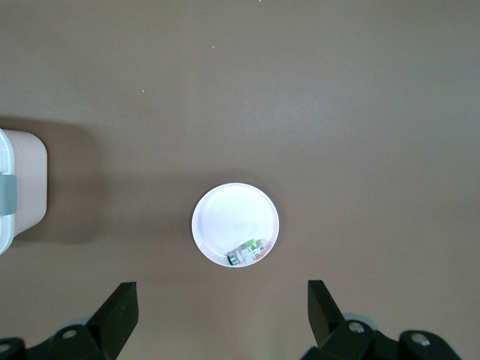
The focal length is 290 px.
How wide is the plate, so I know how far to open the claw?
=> About 7.2 in across.
